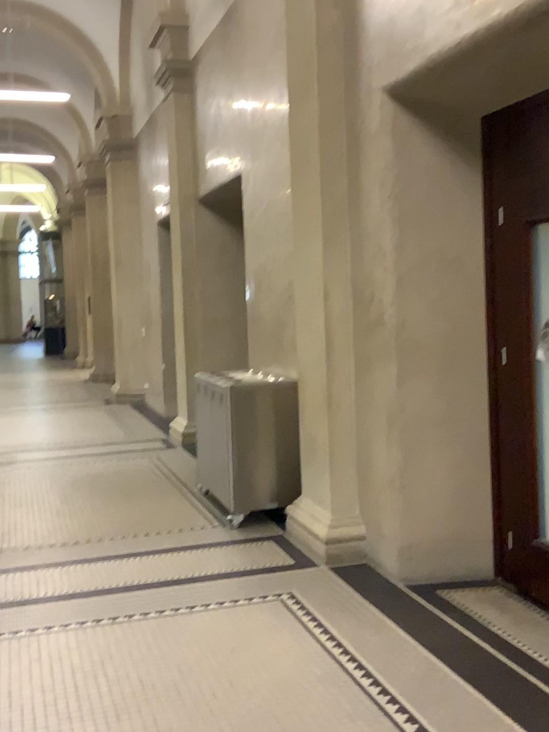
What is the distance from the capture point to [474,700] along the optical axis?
331 cm

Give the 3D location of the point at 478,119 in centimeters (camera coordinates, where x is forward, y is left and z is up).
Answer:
(448, -113, 136)

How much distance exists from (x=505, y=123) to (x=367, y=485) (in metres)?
2.13

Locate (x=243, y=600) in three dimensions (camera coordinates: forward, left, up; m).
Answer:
(4.42, 0.16, -1.24)

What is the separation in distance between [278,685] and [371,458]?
1.54m

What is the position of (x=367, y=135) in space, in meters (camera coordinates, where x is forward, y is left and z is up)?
(4.54, -0.52, 1.29)

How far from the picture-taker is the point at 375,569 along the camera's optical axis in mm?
4777

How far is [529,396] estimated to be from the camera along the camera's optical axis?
14.2 feet

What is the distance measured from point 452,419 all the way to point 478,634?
1.19m

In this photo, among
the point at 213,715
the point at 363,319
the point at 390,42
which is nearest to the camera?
the point at 213,715

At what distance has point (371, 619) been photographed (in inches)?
163

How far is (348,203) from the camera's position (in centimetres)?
486

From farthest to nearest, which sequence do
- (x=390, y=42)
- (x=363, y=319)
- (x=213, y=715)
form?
(x=363, y=319), (x=390, y=42), (x=213, y=715)

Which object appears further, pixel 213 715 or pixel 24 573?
pixel 24 573

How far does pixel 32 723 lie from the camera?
10.6 feet

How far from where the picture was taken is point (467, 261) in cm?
459

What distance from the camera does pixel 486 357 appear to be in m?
4.45

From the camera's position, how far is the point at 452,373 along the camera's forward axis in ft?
15.2

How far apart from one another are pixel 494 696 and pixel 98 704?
158cm

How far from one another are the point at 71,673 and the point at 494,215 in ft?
10.1

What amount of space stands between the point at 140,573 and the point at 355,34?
3371 mm
